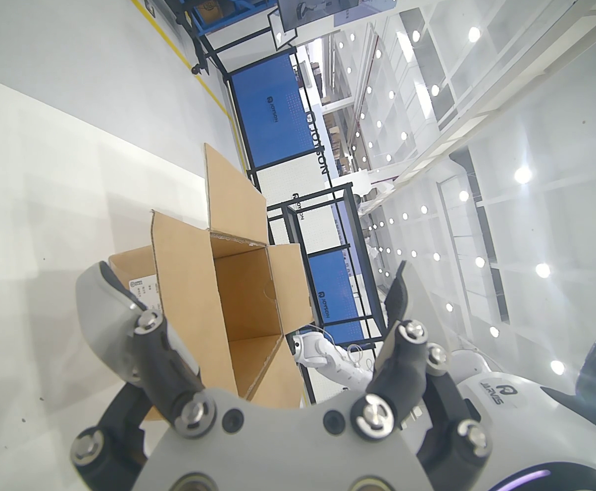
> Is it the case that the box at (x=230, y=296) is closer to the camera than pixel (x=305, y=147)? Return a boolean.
True
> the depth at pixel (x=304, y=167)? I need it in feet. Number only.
11.0
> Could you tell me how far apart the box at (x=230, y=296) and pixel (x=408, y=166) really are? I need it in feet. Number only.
17.6
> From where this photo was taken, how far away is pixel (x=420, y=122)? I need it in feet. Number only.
15.4
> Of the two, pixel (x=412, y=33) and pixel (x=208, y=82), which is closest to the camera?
pixel (x=208, y=82)
